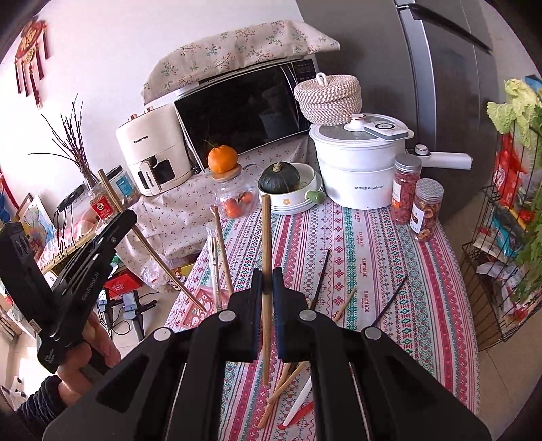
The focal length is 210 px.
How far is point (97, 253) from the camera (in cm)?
13.6
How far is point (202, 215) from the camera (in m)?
0.734
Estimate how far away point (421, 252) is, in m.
0.329
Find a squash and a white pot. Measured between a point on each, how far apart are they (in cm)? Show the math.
Squash: at (281, 178), depth ≈ 49.3 cm
White pot: at (360, 190), depth ≈ 41.5 cm
Difference in the image plane ≈ 17.1 cm
Depth difference = 49.3 − 41.5 = 7.8 cm
Straight-line distance = √(difference in the image plane² + depth difference²) = √(17.1² + 7.8²) = 18.8 cm
